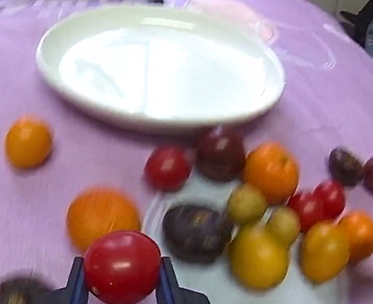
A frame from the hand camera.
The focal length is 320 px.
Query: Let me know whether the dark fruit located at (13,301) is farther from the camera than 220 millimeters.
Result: no
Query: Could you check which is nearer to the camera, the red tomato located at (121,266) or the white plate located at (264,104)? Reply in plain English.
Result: The red tomato is closer to the camera.
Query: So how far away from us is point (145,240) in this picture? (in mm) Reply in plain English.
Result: Maybe 113 millimeters.
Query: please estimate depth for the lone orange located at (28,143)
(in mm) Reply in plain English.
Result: Depth: 201 millimeters.
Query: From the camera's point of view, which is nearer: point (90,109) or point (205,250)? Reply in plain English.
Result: Pretty sure it's point (205,250).
